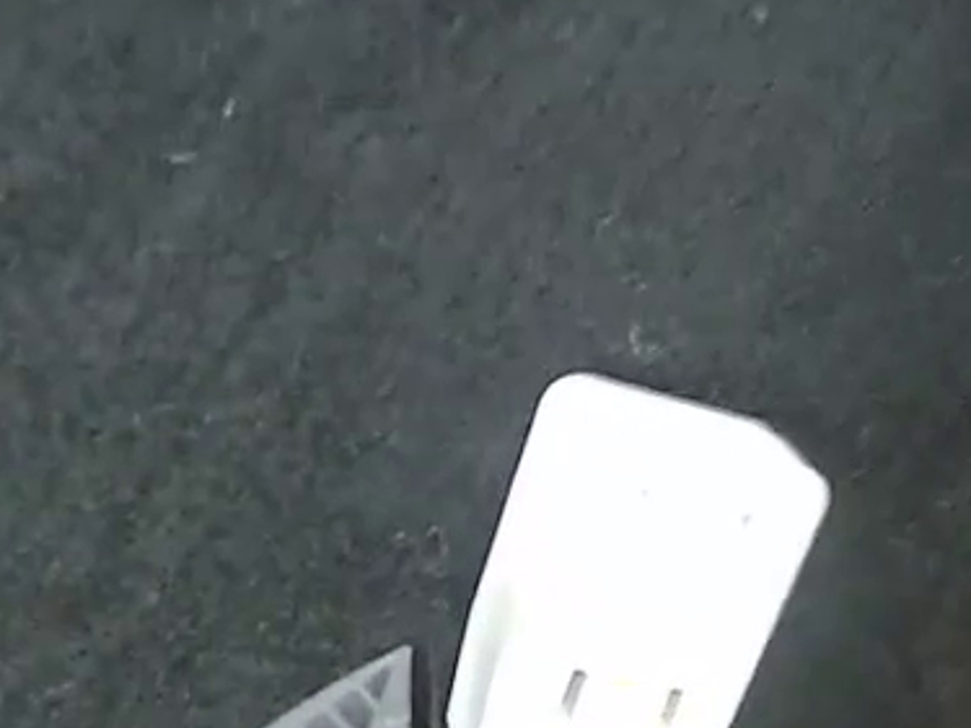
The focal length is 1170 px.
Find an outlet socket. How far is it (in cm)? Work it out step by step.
Pixel: (635, 607)
Opposite edges: (479, 578), (754, 670)
Size in pixels = √((754 − 479)² + (670 − 578)²) = 290 px
Actual size ≈ 3.4 cm
Distance = focal length × actual size ÷ size in pixels = 1170 × 3.4 ÷ 290 = 13.7 cm
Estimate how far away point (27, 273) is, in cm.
12.6
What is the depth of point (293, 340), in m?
0.13
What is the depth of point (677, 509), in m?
0.12
